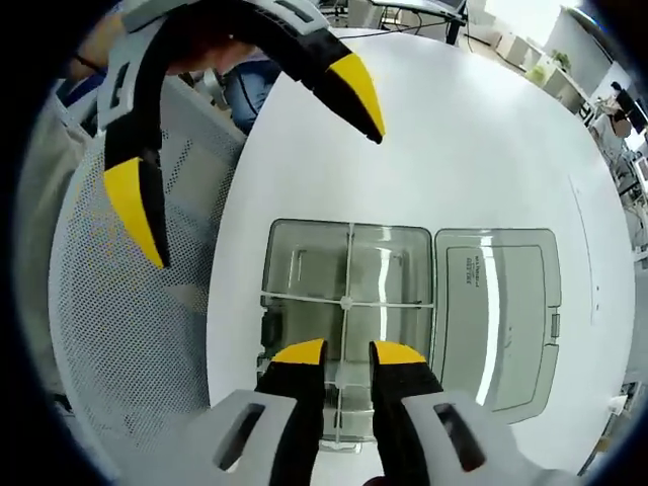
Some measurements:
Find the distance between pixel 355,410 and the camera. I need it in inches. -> From the viewpoint of this photo, pixel 355,410 is 5.9 inches away.
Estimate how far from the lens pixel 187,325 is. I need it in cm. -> The range from the camera to pixel 187,325 is 17.9 centimeters.
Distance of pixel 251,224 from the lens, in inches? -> The depth of pixel 251,224 is 7.9 inches.
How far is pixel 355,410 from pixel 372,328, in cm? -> From pixel 355,410 to pixel 372,328 it is 8.1 centimeters.
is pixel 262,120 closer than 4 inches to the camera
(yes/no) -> no
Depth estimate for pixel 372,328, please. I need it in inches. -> Seen from the camera, pixel 372,328 lies at a depth of 6.7 inches.
